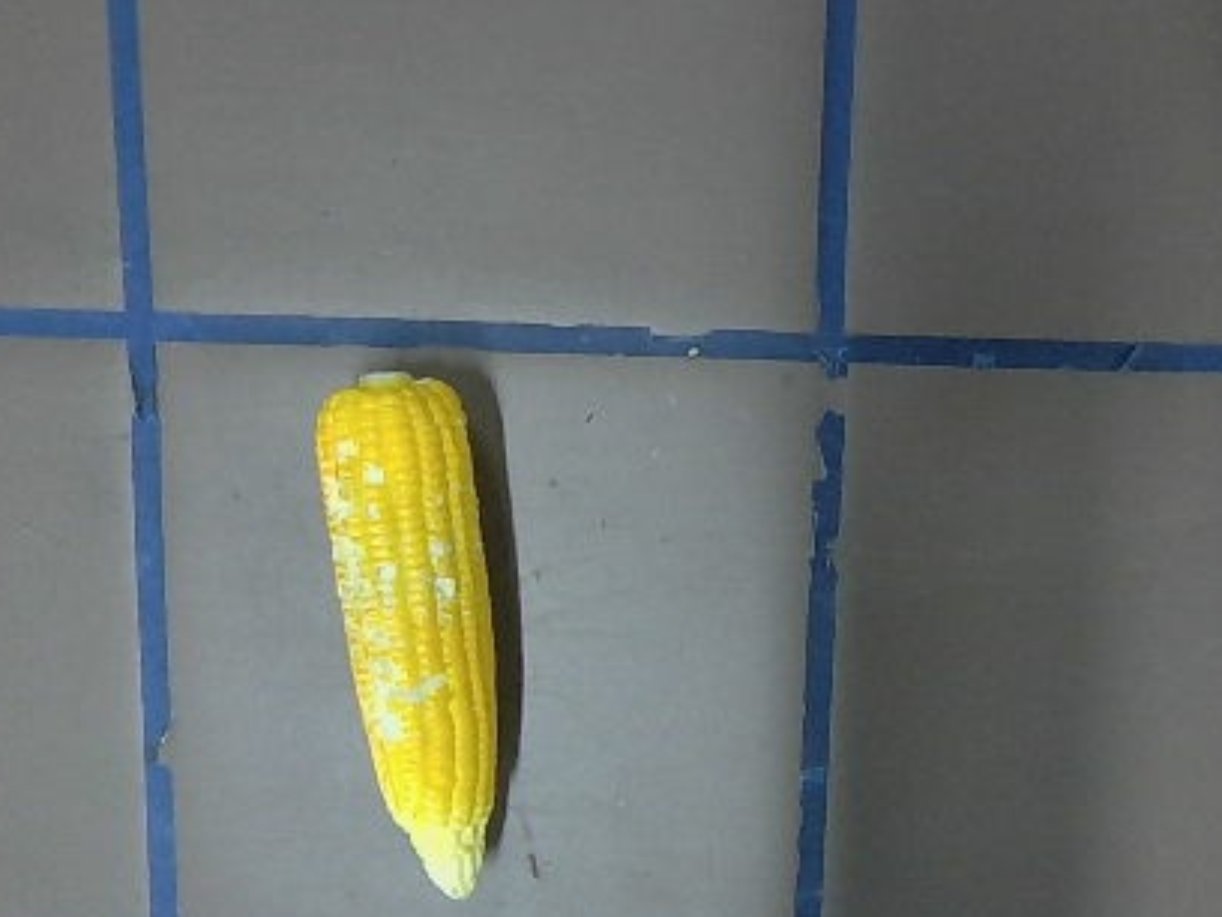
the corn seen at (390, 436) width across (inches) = 1.8
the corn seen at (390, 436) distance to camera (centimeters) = 43.8
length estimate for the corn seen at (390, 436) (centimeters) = 18.4
